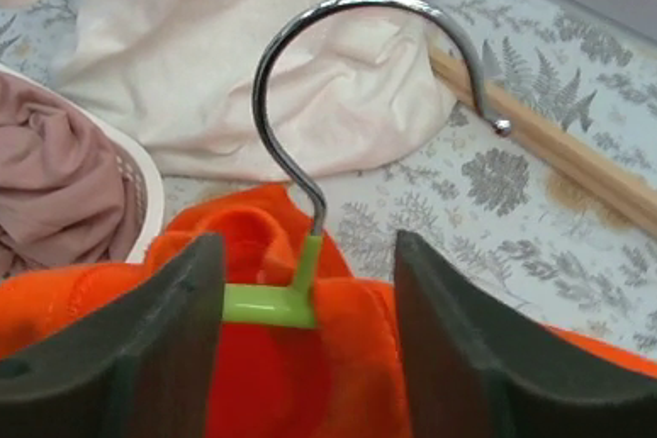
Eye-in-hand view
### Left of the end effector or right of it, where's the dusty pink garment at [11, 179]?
Left

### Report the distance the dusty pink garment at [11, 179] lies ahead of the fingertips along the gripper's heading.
Approx. 19.9 cm

